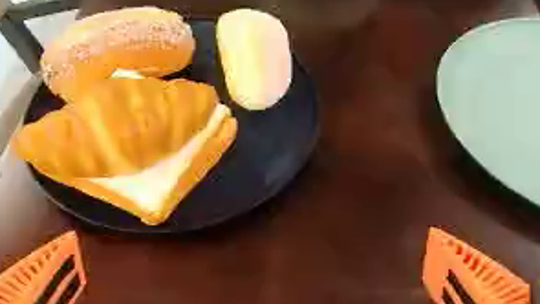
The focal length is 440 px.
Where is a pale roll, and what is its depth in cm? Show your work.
Location: (257, 59)
Endpoints: (220, 59), (291, 59)
Apparent size = 291 − 220 = 71 px
Actual size ≈ 6.1 cm
Depth = focal length × actual size ÷ apparent size = 440 × 6.1 ÷ 71 = 37.8 cm
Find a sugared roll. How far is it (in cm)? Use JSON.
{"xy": [118, 44], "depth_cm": 37.2}
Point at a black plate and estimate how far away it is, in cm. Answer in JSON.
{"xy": [284, 145], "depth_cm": 36.3}
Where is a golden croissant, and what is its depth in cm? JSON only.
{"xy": [101, 136], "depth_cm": 28.4}
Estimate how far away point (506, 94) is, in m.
0.399
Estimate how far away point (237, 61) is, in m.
0.365
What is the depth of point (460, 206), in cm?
33.6
